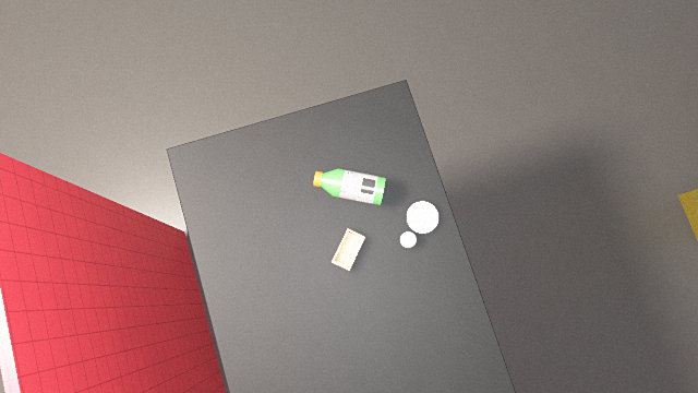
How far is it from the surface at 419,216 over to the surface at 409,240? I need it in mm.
63

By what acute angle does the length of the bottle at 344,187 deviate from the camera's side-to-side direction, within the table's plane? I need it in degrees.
11

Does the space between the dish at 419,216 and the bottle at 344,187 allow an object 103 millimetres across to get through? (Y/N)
N

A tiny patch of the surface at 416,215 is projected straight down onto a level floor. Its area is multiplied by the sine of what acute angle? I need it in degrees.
89

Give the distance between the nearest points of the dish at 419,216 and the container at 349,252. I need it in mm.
88

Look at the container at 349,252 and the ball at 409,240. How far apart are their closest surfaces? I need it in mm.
68

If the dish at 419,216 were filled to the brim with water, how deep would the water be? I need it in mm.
7

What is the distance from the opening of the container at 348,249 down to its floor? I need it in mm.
15

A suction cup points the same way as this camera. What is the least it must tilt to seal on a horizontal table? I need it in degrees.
11

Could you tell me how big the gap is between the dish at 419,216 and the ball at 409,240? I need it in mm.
8

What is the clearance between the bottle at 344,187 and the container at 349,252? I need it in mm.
55

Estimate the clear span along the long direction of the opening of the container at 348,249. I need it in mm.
64

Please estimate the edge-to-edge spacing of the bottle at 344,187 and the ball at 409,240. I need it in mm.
70

